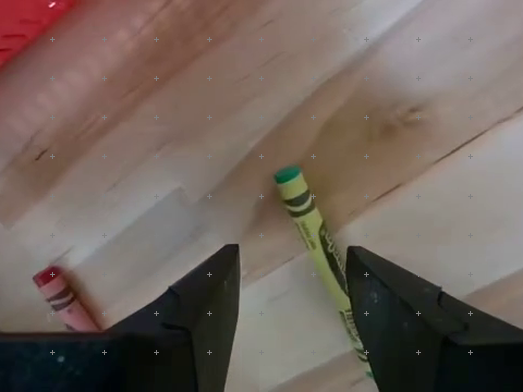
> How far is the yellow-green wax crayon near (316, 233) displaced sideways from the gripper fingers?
right by 0.7 cm
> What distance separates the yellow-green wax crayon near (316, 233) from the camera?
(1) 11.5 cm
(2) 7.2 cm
(1) 11.5 cm
